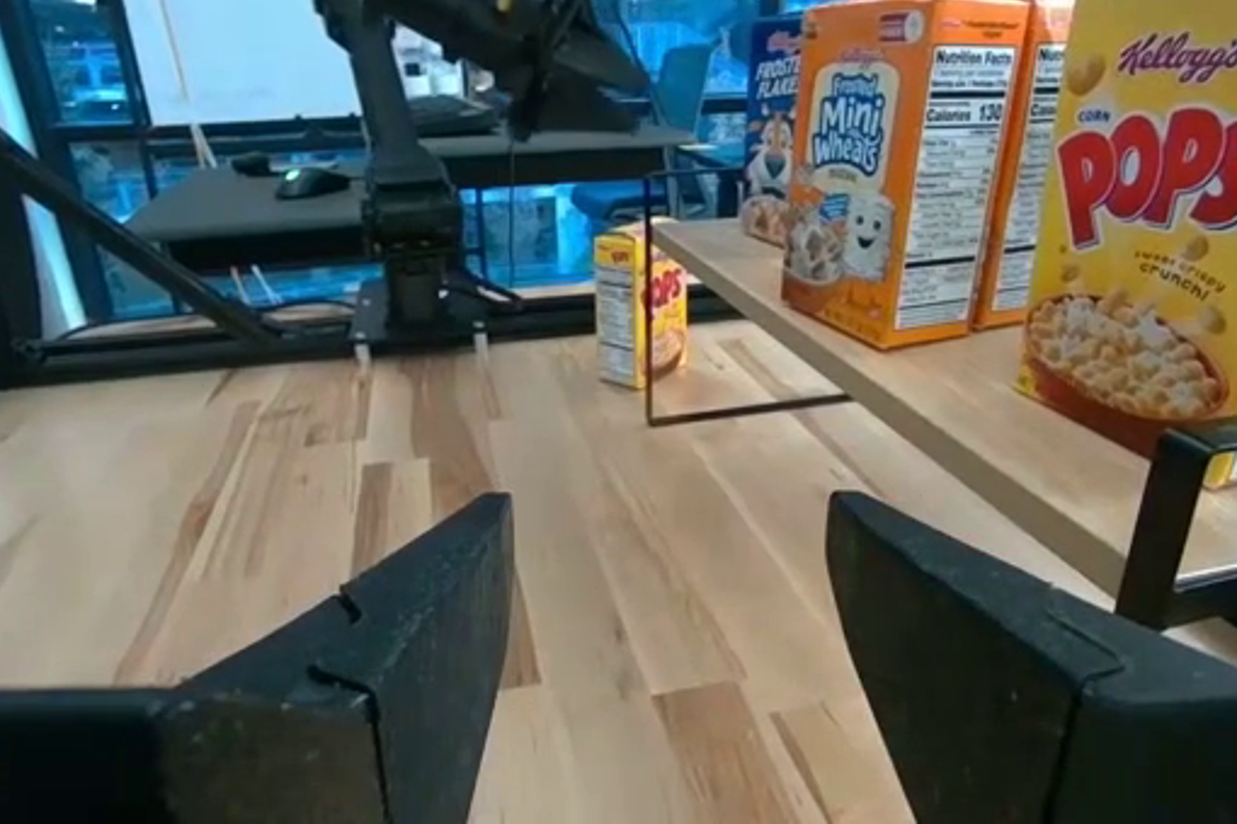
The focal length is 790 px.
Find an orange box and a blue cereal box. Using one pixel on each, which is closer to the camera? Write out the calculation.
Orange box: at (1036, 93), depth ≈ 27.2 cm
Blue cereal box: at (777, 32), depth ≈ 42.3 cm
Compare the depths: 27.2 < 42.3
Closer to the camera: orange box
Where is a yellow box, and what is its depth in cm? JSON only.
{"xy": [622, 243], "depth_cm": 60.3}
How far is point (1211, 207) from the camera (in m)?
0.186
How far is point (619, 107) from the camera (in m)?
0.579
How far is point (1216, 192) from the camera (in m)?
0.184
